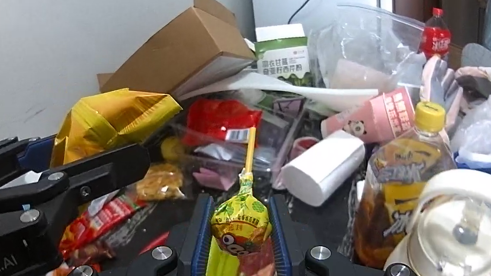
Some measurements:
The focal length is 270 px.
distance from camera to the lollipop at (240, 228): 10.2 cm
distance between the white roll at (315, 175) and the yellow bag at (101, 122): 30.4 cm
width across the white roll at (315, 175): 7.3 cm
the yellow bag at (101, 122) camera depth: 10.8 cm
